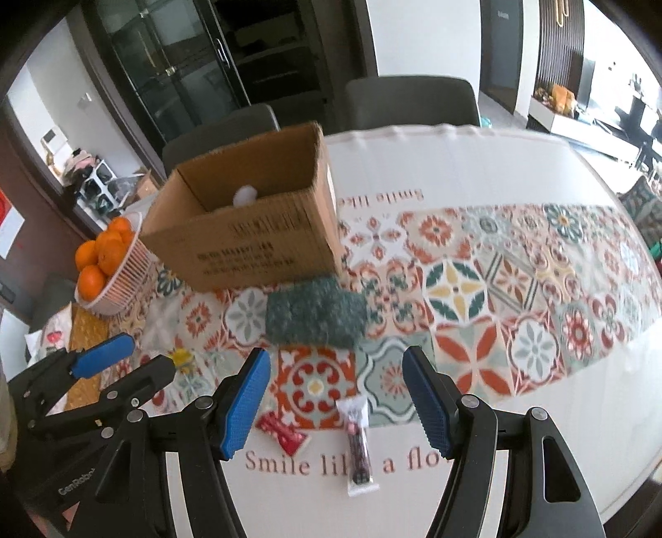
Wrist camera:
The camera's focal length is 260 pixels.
Looking at this photo, is the spot at (x=478, y=126) or the spot at (x=246, y=84) farther from where the picture was taken?
the spot at (x=246, y=84)
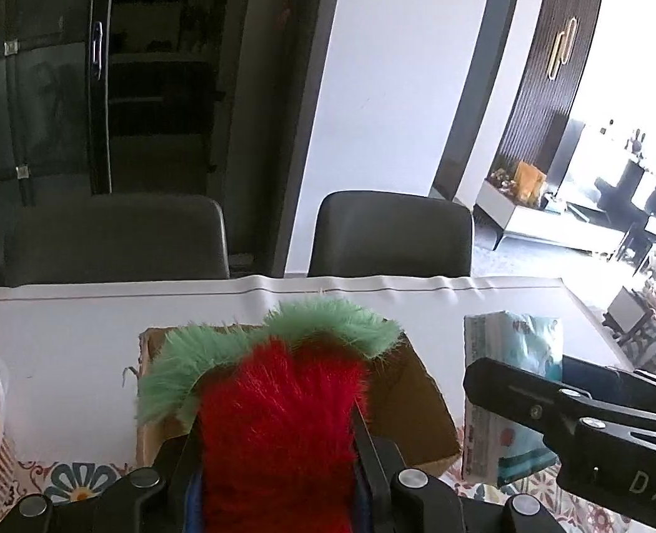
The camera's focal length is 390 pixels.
Looking at this photo, is the spot at (x=70, y=94) or the spot at (x=149, y=297) farther from where the picture was taken?
the spot at (x=70, y=94)
